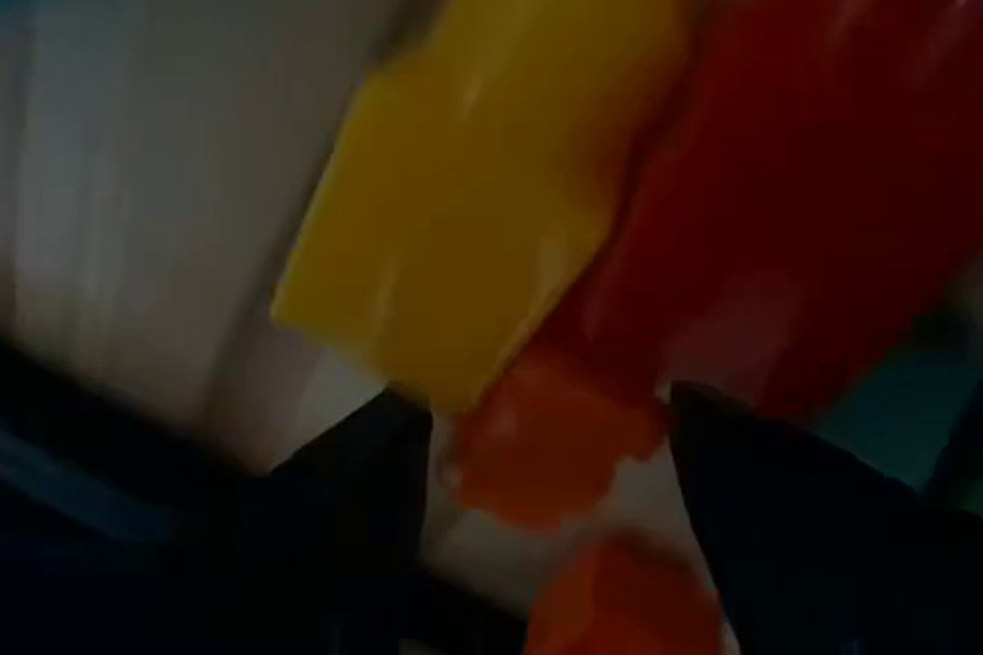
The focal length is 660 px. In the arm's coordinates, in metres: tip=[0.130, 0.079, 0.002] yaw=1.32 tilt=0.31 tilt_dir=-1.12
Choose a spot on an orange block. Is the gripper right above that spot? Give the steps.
Orange block: pixel (545, 463)
Going straight down, the gripper lands at: (560, 410)
Gap right in the image ≈ 0.000 m
Gap up in the image ≈ 0.004 m
Image right, in the arm's axes = (cos(yaw), sin(yaw)) = (cos(1.32), sin(1.32)) = (0.248, 0.969)
Image up, in the arm's axes = (-sin(yaw), cos(yaw)) = (-0.969, 0.248)
Move = gap right * image right + gap up * image up = 0.000 * (0.248, 0.969) + 0.004 * (-0.969, 0.248) = (-0.004, 0.001) m
Target = tip + move = (0.130, 0.079) + (-0.004, 0.001) = (0.126, 0.080) m
Length of the move = sqrt((-0.004)^2 + 0.001^2) = 0.004 m
Lined up (within 0.02 m)? 0.004 < 0.02, so yes
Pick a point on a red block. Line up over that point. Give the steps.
Red block: pixel (820, 191)
Going straight down, the gripper lands at: (560, 410)
Gap right in the image ≈ 0.027 m
Gap up in the image ≈ 0.049 m
Image right, in the arm's axes = (cos(yaw), sin(yaw)) = (cos(1.32), sin(1.32)) = (0.248, 0.969)
Image up, in the arm's axes = (-sin(yaw), cos(yaw)) = (-0.969, 0.248)
Move = gap right * image right + gap up * image up = 0.027 * (0.248, 0.969) + 0.049 * (-0.969, 0.248) = (-0.041, 0.038) m
Target = tip + move = (0.130, 0.079) + (-0.041, 0.038) = (0.089, 0.117) m
Length of the move = sqrt((-0.041)^2 + 0.038^2) = 0.056 m
Lined up before moving (within 0.02 m)? 0.056 >= 0.02, so no
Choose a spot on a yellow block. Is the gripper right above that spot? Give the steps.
Yellow block: pixel (478, 168)
Going straight down, the gripper lands at: (560, 410)
Gap right in the image ≈ -0.008 m
Gap up in the image ≈ 0.048 m
Image right, in the arm's axes = (cos(yaw), sin(yaw)) = (cos(1.32), sin(1.32)) = (0.248, 0.969)
Image up, in the arm's axes = (-sin(yaw), cos(yaw)) = (-0.969, 0.248)
Move = gap right * image right + gap up * image up = -0.008 * (0.248, 0.969) + 0.048 * (-0.969, 0.248) = (-0.048, 0.004) m
Target = tip + move = (0.130, 0.079) + (-0.048, 0.004) = (0.082, 0.083) m
Length of the move = sqrt((-0.048)^2 + 0.004^2) = 0.048 m
Lined up (within 0.02 m)? 0.048 >= 0.02, so no
